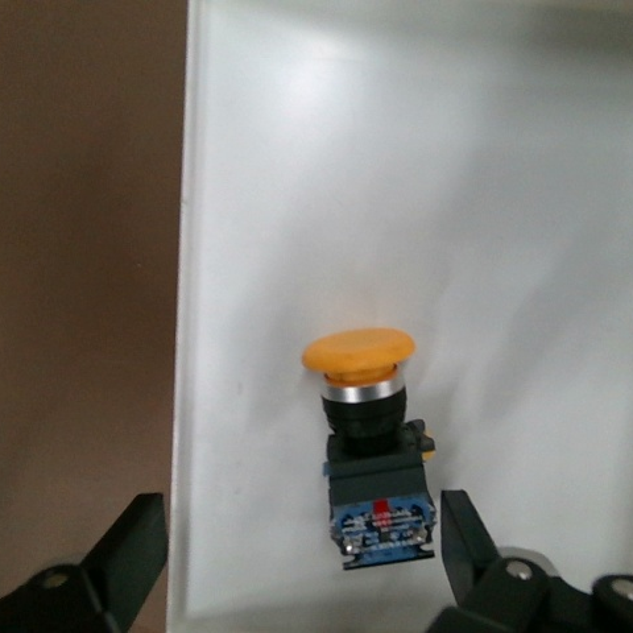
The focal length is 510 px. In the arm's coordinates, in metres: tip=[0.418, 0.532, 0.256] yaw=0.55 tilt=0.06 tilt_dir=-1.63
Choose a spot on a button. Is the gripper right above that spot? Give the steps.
Button: at (368, 434)
Spot straight below the gripper: (314, 435)
Gap right in the image ≈ 0.023 m
Gap up in the image ≈ 0.012 m
Image right, in the arm's axes = (cos(yaw), sin(yaw)) = (cos(0.55), sin(0.55)) = (0.853, 0.523)
Image up, in the arm's axes = (-sin(yaw), cos(yaw)) = (-0.523, 0.853)
Move = gap right × image right + gap up × image up = 0.023 × (0.853, 0.523) + 0.012 × (-0.523, 0.853) = (0.013, 0.022) m
Target = tip + move = (0.418, 0.532) + (0.013, 0.022) = (0.431, 0.554) m
Length of the move = √(0.013² + 0.022²) = 0.026 m
Lined up (within 0.02 m)? 0.026 ≥ 0.02, so no
